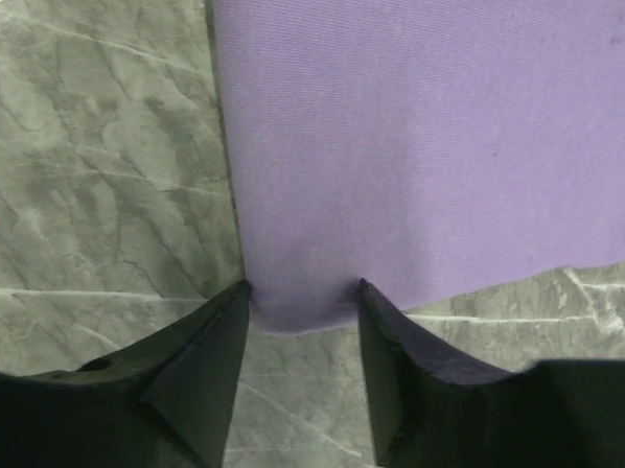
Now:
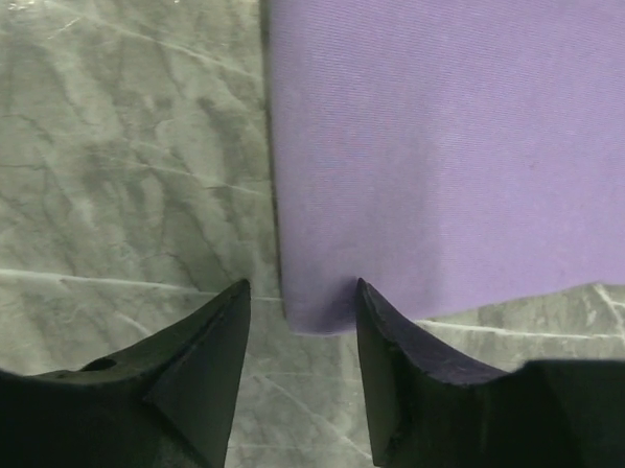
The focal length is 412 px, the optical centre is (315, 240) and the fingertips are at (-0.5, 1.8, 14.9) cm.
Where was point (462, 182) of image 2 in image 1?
[425, 173]
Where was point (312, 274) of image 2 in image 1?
[278, 273]
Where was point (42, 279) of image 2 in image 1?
out of view
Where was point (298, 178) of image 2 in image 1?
[254, 177]
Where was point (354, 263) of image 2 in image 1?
[321, 260]
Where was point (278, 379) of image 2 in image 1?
[251, 381]
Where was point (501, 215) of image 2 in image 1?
[466, 205]
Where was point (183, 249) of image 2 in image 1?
[141, 255]
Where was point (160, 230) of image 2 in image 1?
[115, 237]
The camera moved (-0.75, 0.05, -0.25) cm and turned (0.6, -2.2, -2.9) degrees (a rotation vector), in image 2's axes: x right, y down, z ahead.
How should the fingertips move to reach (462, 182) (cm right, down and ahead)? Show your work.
Match in image 1: (425, 173)
Lens distortion: small
Without the rotation = (425, 173) rotated by (-0.6, 2.2, 2.9) degrees = (445, 183)
Disparity in x = 445 − 462 = -17 px
Pixels from centre = 445 − 315 = 130 px
Depth = (focal length × move right − pixels from centre × move ahead) / disparity = (412 × (-0.75) − 130 × (-0.25)) / (-17) = (-309 − (-32.5)) / (-17) = -276.5 / (-17) = 16.3 cm
Right of the camera = (x − centre x) × depth / focal length = (462 − 315) × 16.3 / 412 = 5.8 cm
Down from the camera = (y − centre y) × depth / focal length = (182 − 240) × 16.3 / 412 = -2.3 cm
Offset = (right, down, depth) − fingertips = (5.8, -2.3, 16.3) − (-0.5, 1.8, 14.9) = (6.3, -4.1, 1.4) cm
Between the fingers? no
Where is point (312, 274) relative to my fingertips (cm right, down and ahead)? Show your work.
Match in image 1: (278, 273)
Lens distortion: small
Without the rotation = (278, 273) rotated by (-0.6, 2.2, 2.9) degrees = (292, 276)
Disparity in x = 292 − 312 = -20 px
Pixels from centre = 292 − 315 = -23 px
Depth = (focal length × move right − pixels from centre × move ahead) / disparity = (412 × (-0.75) − (-23) × (-0.25)) / (-20) = (-309 − 5.75) / (-20) = -314.75 / (-20) = 15.7 cm
Right of the camera = (x − centre x) × depth / focal length = (312 − 315) × 15.7 / 412 = -0.1 cm
Down from the camera = (y − centre y) × depth / focal length = (274 − 240) × 15.7 / 412 = 1.3 cm
Offset = (right, down, depth) − fingertips = (-0.1, 1.3, 15.7) − (-0.5, 1.8, 14.9) = (0.4, -0.5, 0.8) cm
Between the fingers? maybe
